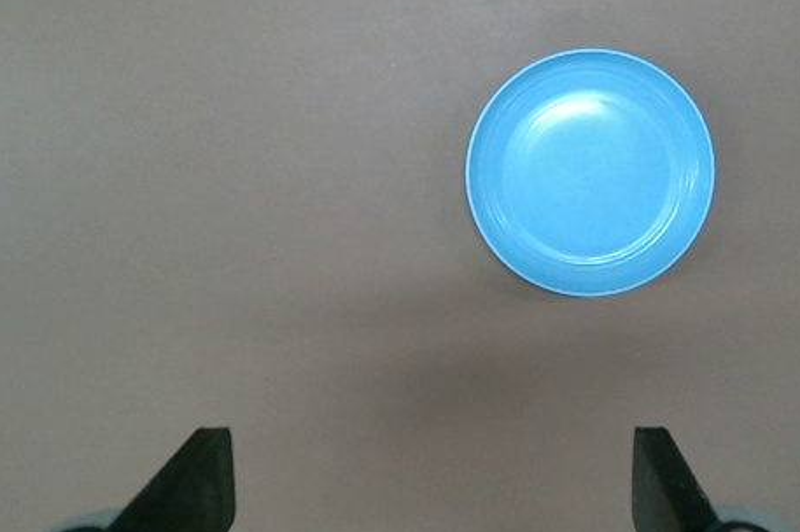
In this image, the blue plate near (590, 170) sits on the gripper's right.
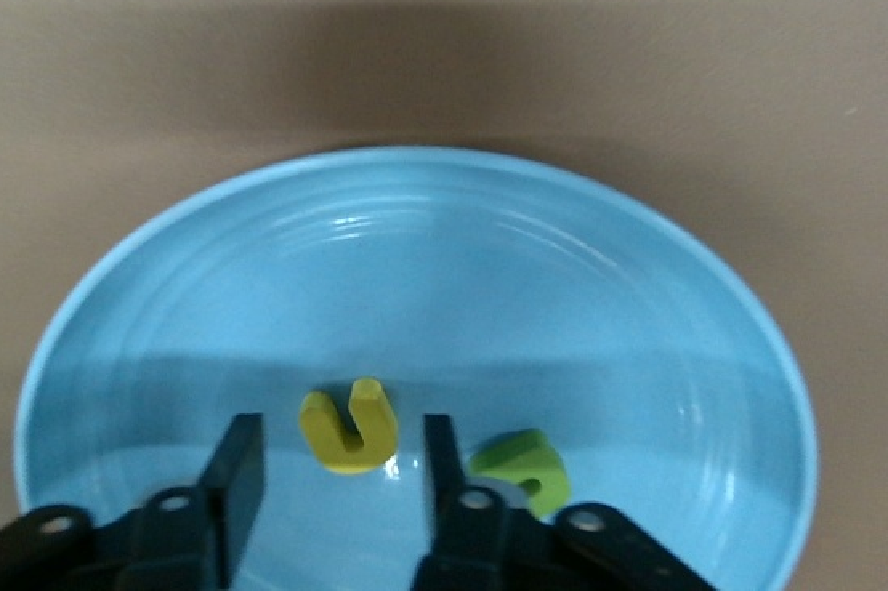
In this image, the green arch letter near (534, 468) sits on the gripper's right.
